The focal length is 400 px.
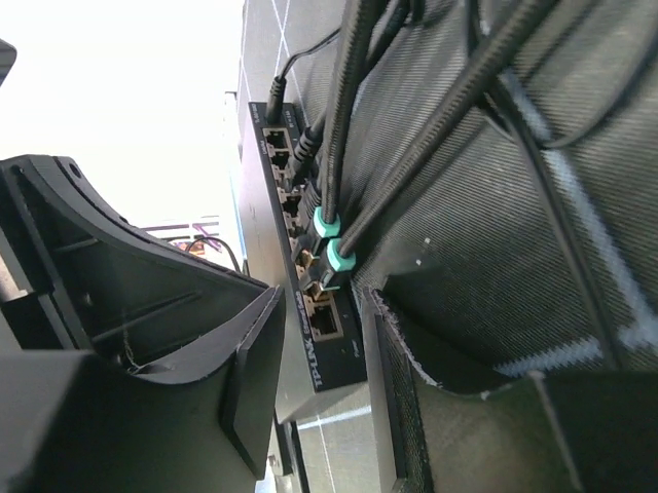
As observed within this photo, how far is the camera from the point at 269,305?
0.119 meters

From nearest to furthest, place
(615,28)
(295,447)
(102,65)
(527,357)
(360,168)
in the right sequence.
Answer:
1. (615,28)
2. (527,357)
3. (360,168)
4. (295,447)
5. (102,65)

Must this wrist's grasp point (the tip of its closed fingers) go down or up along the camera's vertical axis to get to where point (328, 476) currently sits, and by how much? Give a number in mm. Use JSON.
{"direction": "down", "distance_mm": 122}

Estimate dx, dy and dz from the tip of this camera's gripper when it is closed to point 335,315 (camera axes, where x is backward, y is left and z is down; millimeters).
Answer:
(-18, -5, 11)

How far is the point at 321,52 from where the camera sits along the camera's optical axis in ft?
0.589

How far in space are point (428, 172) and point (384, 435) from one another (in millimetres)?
70

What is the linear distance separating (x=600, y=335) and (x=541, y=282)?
0.015 m

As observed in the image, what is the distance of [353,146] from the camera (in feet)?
0.518

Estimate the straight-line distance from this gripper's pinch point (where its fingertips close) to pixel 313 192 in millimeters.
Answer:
43

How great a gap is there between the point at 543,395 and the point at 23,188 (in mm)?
178

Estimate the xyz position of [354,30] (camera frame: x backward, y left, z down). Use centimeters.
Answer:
(-9.3, -0.6, -5.0)

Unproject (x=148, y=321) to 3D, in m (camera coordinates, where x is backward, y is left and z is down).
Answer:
(-0.180, 0.082, 0.034)

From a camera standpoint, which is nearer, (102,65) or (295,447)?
(295,447)

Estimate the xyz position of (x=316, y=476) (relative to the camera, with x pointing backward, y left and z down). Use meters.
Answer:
(-0.274, 0.010, 0.158)

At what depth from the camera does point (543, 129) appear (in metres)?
0.075

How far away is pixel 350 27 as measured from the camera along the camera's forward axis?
0.093m

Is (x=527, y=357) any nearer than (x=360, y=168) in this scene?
Yes

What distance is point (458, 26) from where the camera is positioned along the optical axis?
0.094 metres

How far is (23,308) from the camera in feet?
0.485

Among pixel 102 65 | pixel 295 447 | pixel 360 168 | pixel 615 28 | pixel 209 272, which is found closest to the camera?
pixel 615 28

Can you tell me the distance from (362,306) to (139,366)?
10.7 centimetres

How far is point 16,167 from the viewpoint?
0.479ft

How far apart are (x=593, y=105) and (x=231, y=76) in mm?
467

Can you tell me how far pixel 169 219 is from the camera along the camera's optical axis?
0.671 meters

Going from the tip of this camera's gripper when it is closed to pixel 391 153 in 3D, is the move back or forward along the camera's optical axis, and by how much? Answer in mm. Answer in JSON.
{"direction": "back", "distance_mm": 19}

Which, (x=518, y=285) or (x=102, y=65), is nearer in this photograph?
(x=518, y=285)

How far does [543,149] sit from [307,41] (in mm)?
154
